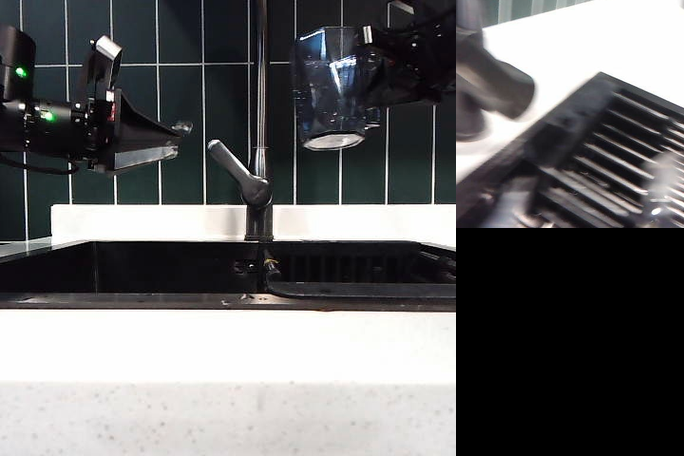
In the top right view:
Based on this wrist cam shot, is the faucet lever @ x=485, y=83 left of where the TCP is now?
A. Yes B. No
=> A
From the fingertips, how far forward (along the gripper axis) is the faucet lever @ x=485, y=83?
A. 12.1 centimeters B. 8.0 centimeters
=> A
